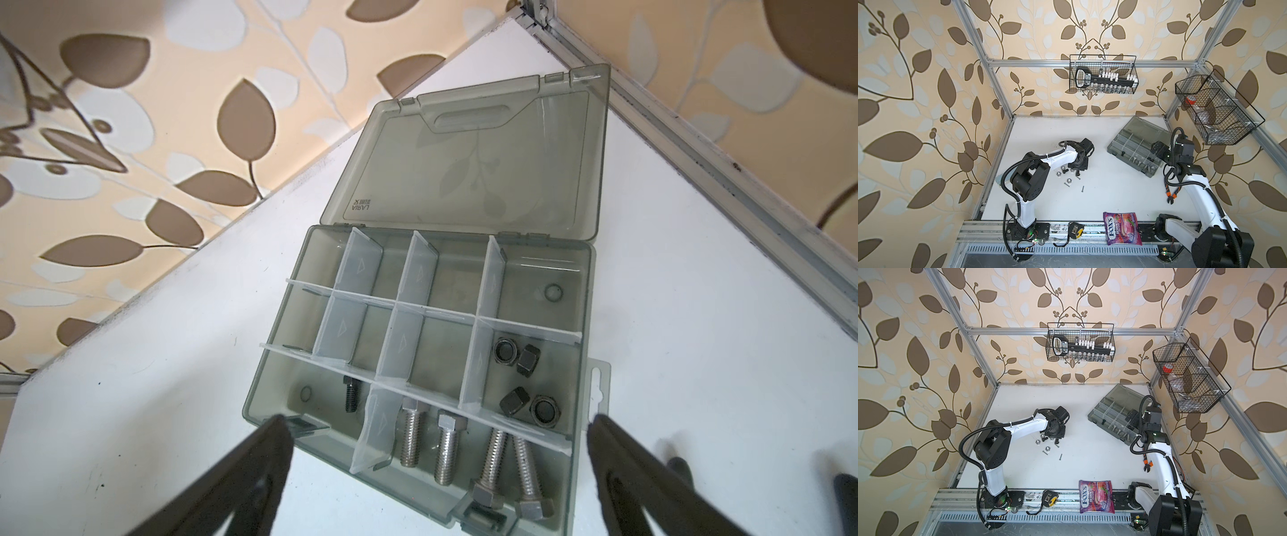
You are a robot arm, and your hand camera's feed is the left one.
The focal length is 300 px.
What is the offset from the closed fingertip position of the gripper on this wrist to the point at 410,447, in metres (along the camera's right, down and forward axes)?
(-0.022, 0.093, 0.153)

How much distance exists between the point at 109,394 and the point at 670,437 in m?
0.728

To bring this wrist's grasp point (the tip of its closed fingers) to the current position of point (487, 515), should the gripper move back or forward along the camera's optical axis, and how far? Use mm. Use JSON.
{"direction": "forward", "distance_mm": 110}

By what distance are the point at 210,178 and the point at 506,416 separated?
0.511 metres

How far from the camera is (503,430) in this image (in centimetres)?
19.1

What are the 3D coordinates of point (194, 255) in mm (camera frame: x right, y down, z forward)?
(-417, -8, 511)

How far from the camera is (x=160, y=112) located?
372mm

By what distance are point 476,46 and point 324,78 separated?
21.2 cm

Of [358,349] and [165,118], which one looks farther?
[165,118]

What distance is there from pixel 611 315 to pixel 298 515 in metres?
0.334

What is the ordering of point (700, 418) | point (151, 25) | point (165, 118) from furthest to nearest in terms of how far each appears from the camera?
point (165, 118), point (151, 25), point (700, 418)

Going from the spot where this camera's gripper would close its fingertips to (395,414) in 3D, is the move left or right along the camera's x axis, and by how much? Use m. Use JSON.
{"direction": "left", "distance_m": 0.038}

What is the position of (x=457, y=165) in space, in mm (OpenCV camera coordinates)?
(22, -103, 346)

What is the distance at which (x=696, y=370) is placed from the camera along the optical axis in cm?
20.9

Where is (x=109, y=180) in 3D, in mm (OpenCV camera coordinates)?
(-444, -102, 406)

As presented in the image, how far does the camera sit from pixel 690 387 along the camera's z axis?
0.207 meters

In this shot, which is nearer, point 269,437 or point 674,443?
point 269,437

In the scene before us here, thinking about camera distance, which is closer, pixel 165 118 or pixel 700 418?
pixel 700 418

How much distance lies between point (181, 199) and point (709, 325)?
651 millimetres

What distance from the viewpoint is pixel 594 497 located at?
0.680 feet

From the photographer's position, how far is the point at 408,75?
450mm

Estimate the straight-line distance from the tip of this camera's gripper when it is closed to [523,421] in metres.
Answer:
0.170

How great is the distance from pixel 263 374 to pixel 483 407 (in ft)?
0.732

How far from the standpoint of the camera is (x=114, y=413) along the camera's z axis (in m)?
0.451

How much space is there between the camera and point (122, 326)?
52.5cm

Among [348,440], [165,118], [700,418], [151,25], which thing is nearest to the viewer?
[700,418]

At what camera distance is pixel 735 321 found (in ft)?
0.689
